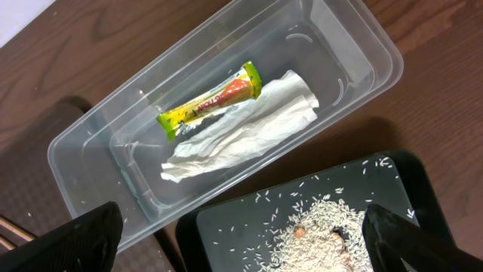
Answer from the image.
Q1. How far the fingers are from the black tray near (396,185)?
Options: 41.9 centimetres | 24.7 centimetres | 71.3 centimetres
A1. 24.7 centimetres

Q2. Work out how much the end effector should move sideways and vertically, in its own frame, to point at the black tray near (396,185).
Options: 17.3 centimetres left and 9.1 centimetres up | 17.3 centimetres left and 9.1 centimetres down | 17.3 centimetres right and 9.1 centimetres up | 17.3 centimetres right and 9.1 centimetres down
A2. 17.3 centimetres right and 9.1 centimetres down

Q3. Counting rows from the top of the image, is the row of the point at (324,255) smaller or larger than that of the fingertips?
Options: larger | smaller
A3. larger

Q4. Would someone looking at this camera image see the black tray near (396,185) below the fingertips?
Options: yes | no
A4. no

